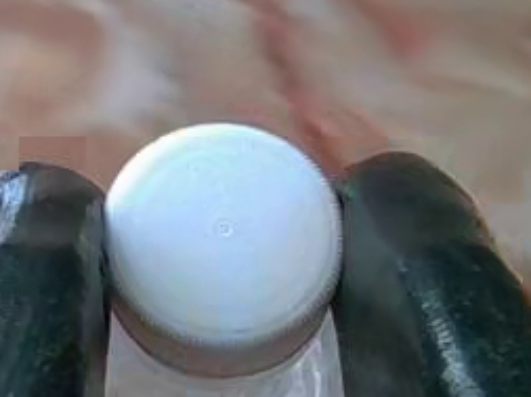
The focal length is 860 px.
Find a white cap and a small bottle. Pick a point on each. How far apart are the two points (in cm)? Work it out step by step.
White cap: at (221, 213), depth ≈ 9.5 cm
Small bottle: at (263, 253), depth ≈ 9.2 cm
Difference in the image plane ≈ 0.6 cm
Depth difference = 9.5 - 9.2 = 0.3 cm
Distance = √(difference in the image plane² + depth difference²) = √(0.6² + 0.3²) = 0.7 cm
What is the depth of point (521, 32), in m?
0.271
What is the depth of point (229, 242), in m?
0.093
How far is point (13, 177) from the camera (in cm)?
9.4
